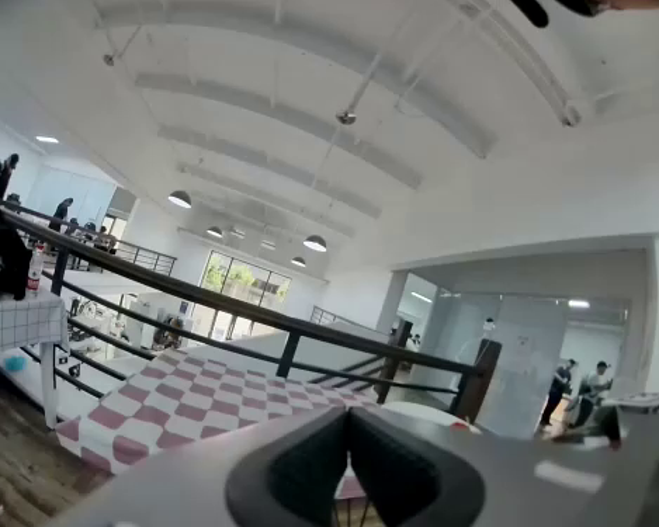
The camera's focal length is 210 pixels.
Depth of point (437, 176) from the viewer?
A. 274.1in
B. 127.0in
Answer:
B
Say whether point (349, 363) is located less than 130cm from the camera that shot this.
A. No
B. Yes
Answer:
A
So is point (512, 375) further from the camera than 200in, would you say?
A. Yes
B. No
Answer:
B
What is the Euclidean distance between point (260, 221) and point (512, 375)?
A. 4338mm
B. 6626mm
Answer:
B
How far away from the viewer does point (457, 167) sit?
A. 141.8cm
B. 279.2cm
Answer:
B
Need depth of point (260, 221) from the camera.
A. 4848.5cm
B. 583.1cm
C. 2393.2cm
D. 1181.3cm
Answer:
B
